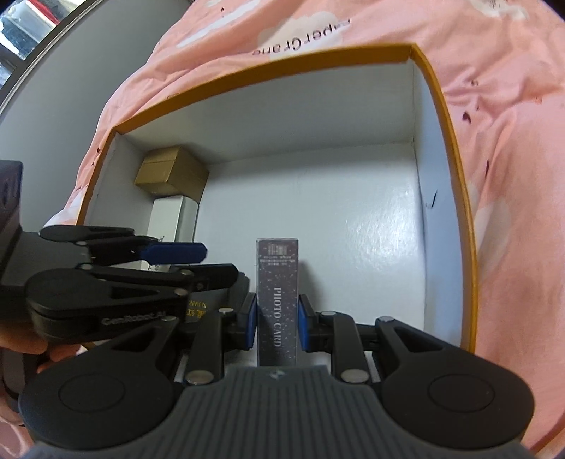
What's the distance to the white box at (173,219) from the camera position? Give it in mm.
The camera is separated from the white box at (173,219) by 265 millimeters.
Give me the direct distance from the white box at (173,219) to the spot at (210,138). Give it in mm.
Between the white box at (173,219) and the spot at (210,138), the distance is 93 millimeters.
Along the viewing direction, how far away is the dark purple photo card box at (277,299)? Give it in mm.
Along the camera's viewing axis, the dark purple photo card box at (277,299) is 133 millimeters out.
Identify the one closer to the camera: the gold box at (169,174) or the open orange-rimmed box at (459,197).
Out of the gold box at (169,174) and the open orange-rimmed box at (459,197), closest to the camera is the open orange-rimmed box.
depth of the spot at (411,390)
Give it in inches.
Seen from the camera, the spot at (411,390) lies at a depth of 1.9 inches.
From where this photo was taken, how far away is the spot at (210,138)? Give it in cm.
The distance from the camera to the spot at (210,138) is 25.0 centimeters.
